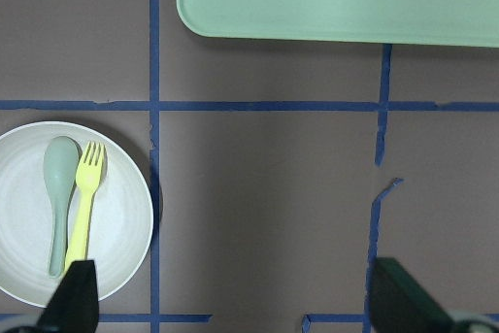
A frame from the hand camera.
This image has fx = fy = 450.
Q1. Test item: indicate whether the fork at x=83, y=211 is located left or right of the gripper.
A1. left

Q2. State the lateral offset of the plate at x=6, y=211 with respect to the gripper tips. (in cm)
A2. left by 22.6 cm

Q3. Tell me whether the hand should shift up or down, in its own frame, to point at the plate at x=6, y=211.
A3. down

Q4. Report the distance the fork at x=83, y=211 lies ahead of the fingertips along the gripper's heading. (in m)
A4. 0.301 m

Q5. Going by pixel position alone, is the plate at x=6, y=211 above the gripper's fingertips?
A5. yes

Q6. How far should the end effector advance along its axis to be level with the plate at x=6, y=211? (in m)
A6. 0.314 m

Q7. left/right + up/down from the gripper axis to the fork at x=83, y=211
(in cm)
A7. left by 13.8 cm, down by 7.8 cm

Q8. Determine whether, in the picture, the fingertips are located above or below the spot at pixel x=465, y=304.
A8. above

